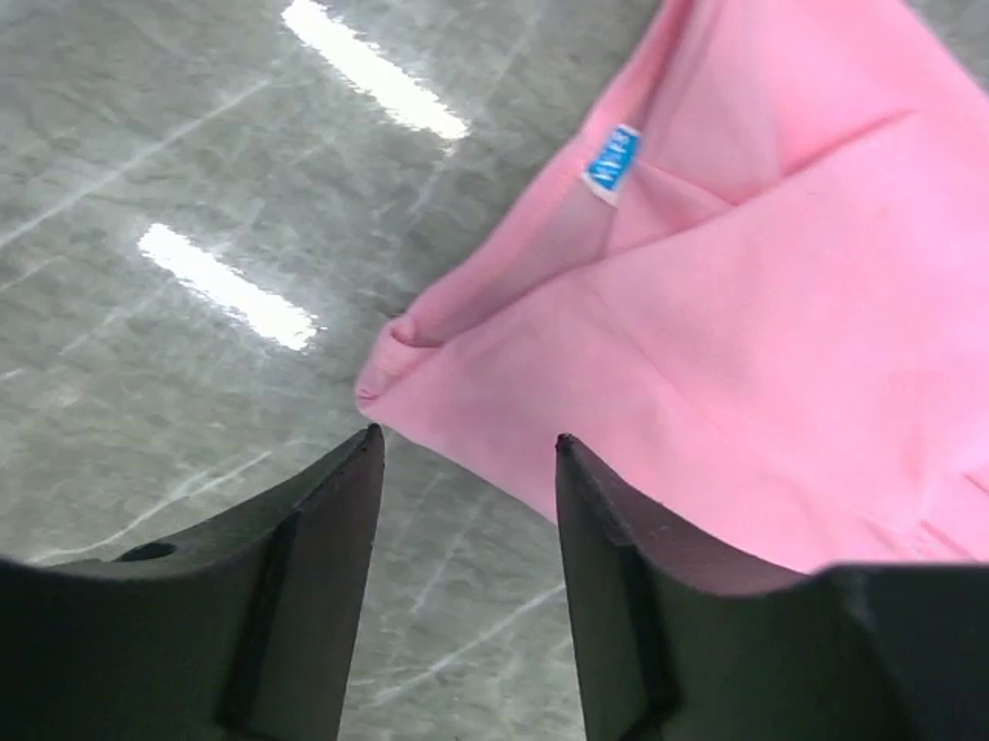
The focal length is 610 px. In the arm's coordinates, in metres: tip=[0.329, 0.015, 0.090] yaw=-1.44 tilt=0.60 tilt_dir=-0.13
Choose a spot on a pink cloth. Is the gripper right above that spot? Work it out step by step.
Pink cloth: pixel (761, 331)
Spot straight below the gripper: (439, 356)
Gap right in the picture ~ 0.130 m
Gap up in the picture ~ 0.007 m
Picture right, in the arm's axes = (cos(yaw), sin(yaw)) = (cos(-1.44), sin(-1.44)) = (0.130, -0.991)
Picture up, in the arm's axes = (-sin(yaw), cos(yaw)) = (0.991, 0.130)
Move = gap right * picture right + gap up * picture up = 0.130 * (0.130, -0.991) + 0.007 * (0.991, 0.130) = (0.024, -0.128) m
Target = tip + move = (0.329, 0.015) + (0.024, -0.128) = (0.353, -0.113) m
Distance to move = sqrt(0.024**2 + (-0.128)**2) = 0.130 m
Lined up (within 0.02 m)? 0.130 >= 0.02, so no
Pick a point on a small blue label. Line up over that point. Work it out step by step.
Small blue label: pixel (606, 173)
Spot straight below the gripper: (439, 356)
Gap right in the picture ~ 0.059 m
Gap up in the picture ~ 0.066 m
Picture right, in the arm's axes = (cos(yaw), sin(yaw)) = (cos(-1.44), sin(-1.44)) = (0.130, -0.991)
Picture up, in the arm's axes = (-sin(yaw), cos(yaw)) = (0.991, 0.130)
Move = gap right * picture right + gap up * picture up = 0.059 * (0.130, -0.991) + 0.066 * (0.991, 0.130) = (0.073, -0.050) m
Target = tip + move = (0.329, 0.015) + (0.073, -0.050) = (0.402, -0.035) m
Distance to move = sqrt(0.073**2 + (-0.050)**2) = 0.088 m
Lined up to begin with (within 0.02 m)? 0.088 >= 0.02, so no
